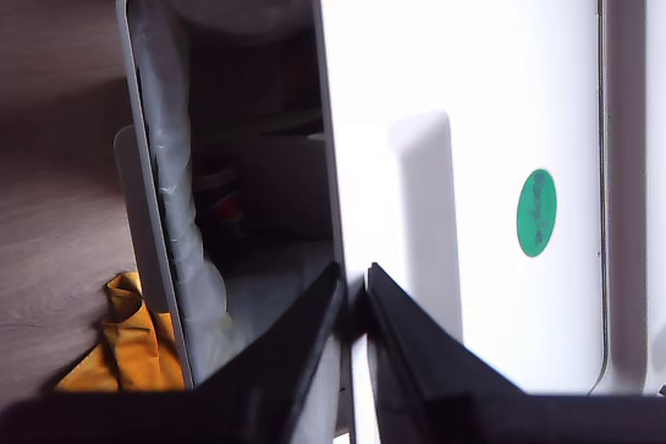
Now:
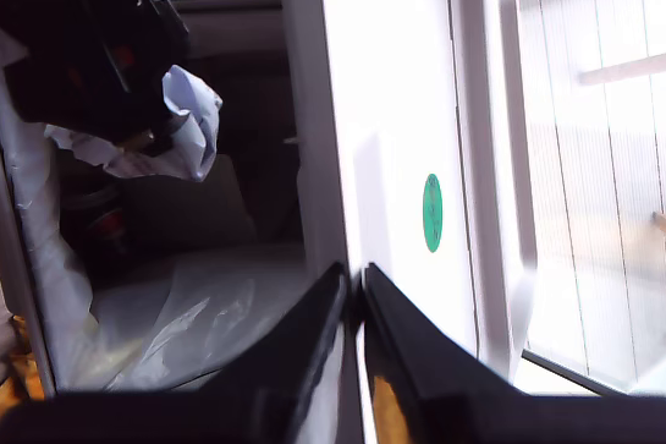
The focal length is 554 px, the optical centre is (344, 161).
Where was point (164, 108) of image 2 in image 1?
moved
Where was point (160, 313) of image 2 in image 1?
hidden
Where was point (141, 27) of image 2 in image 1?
moved
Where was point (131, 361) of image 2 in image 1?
hidden
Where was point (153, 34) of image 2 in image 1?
moved
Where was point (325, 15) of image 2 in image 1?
moved
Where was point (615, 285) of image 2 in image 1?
out of view
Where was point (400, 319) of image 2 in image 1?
on the gripper
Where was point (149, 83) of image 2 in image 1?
moved
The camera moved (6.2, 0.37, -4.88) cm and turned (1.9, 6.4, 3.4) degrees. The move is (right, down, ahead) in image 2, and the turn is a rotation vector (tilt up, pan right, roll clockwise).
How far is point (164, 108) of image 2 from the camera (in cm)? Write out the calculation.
In image 1: it moved, so can't triangulate
Estimated depth: about 23.5 cm
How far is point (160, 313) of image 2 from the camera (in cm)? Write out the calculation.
In image 1: hidden, so can't triangulate
Estimated depth: about 38.4 cm
